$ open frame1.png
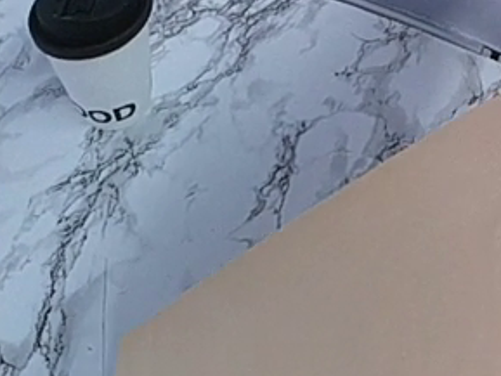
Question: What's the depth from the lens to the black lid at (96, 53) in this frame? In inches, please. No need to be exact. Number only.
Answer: 15

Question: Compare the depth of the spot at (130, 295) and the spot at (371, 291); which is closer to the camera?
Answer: spot at (371, 291)

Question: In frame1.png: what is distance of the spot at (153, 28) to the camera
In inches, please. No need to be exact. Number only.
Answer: 21

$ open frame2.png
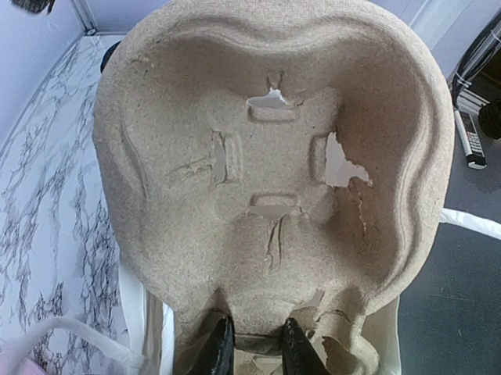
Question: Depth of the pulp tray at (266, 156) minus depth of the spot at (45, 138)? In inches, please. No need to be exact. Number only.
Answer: -12

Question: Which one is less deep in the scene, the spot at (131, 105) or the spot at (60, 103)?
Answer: spot at (131, 105)

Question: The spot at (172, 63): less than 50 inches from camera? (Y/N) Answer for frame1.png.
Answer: Y

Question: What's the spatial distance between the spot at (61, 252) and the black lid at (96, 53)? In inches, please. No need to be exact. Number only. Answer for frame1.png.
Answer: 6

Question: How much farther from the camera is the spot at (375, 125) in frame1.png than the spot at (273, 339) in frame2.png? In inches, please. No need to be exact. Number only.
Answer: 15

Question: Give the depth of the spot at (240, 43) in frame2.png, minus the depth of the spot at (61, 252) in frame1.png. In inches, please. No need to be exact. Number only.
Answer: -14

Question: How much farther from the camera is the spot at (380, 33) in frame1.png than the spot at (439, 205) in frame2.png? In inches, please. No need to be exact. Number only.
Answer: 18

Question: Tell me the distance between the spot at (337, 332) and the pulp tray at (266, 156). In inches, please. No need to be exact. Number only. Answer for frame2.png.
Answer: 3

